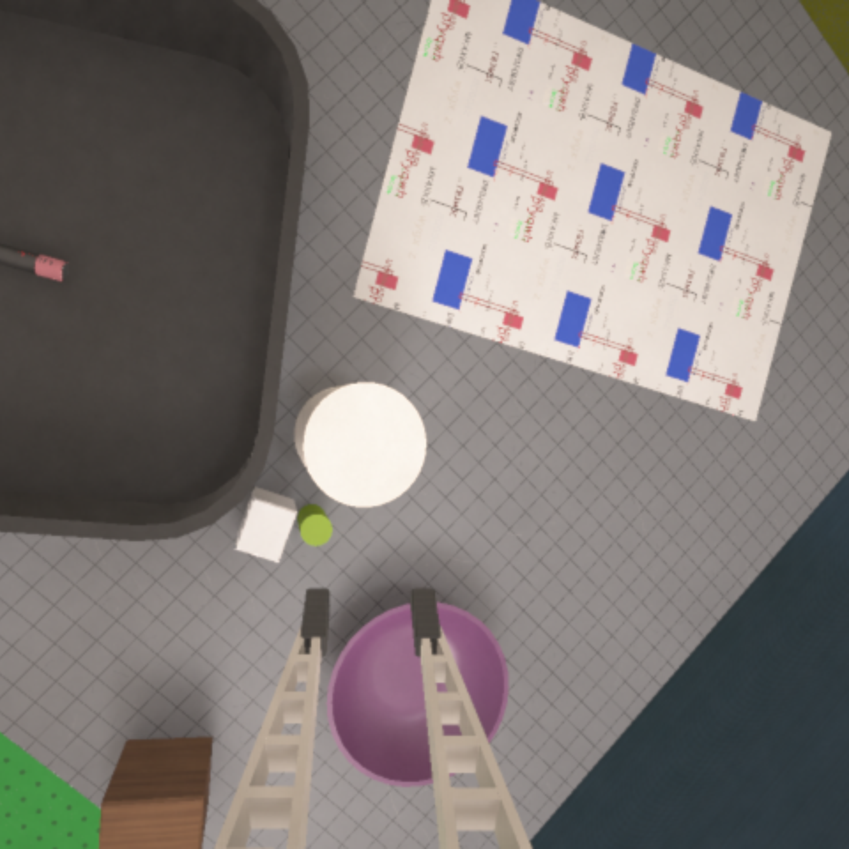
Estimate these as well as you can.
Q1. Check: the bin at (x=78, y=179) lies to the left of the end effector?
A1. yes

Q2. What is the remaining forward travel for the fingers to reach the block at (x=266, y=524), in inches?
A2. 4.0

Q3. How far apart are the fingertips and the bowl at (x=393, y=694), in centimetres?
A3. 20.4

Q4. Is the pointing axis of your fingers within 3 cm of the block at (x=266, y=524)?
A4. no

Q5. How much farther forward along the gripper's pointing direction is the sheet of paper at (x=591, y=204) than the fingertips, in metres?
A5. 0.251

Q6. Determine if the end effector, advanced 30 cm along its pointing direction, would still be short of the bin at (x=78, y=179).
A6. no

